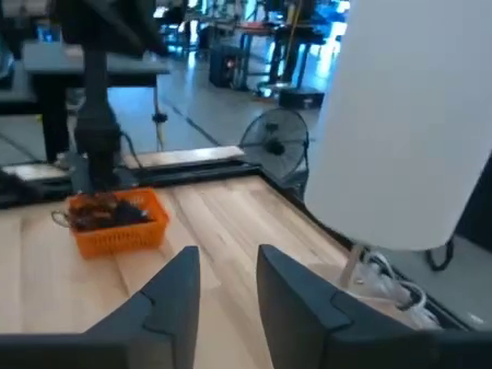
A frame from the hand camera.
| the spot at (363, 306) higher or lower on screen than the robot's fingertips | lower |
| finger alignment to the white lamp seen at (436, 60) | right by 17 cm, up by 6 cm |
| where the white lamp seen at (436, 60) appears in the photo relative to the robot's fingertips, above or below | above |
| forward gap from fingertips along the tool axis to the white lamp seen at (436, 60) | 20 cm |
